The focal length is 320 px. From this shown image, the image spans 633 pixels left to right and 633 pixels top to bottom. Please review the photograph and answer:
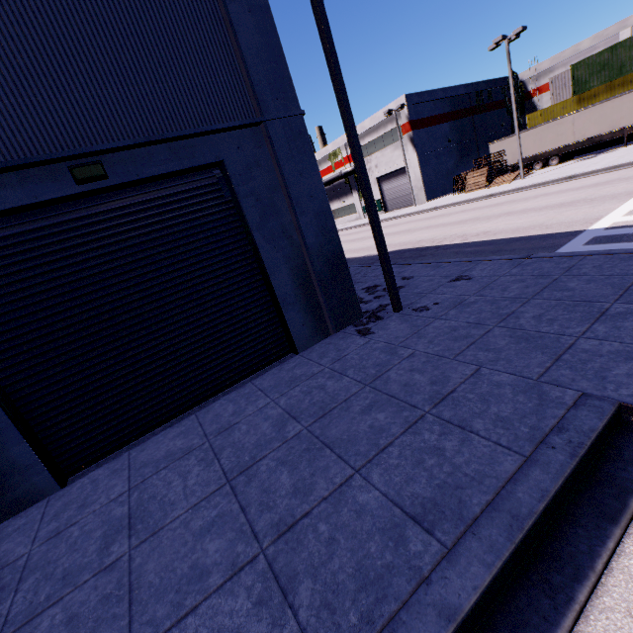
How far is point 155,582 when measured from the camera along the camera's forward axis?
3.21 m

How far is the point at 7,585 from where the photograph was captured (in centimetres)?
380

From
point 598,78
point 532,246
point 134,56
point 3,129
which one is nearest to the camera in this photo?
point 3,129

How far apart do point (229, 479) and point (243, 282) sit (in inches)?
163

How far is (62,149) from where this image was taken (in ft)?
16.6

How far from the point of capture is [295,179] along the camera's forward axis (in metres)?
6.90

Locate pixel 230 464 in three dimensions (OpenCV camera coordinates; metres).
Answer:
(-1.22, 2.12, 4.53)

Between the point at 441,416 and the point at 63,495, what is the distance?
607 centimetres

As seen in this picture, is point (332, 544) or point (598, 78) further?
point (598, 78)

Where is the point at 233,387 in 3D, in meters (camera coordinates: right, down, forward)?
(-1.87, 1.60, 7.15)

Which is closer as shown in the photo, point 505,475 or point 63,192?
point 505,475

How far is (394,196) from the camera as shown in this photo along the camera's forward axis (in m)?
39.7

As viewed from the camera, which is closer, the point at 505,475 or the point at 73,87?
the point at 505,475

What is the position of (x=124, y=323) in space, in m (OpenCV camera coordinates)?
(-3.66, 0.14, 6.02)

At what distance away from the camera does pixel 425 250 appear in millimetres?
14375

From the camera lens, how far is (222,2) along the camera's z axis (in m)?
5.86

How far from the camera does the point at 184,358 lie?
6.63 metres

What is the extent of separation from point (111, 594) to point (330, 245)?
671 centimetres

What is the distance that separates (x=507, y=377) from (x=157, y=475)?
533 cm

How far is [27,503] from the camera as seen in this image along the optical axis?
5.28 meters

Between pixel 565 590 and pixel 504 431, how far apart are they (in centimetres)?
144

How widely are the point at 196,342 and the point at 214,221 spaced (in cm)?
260

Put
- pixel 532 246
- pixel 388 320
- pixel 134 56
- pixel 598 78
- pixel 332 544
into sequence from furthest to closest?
pixel 598 78
pixel 532 246
pixel 388 320
pixel 134 56
pixel 332 544
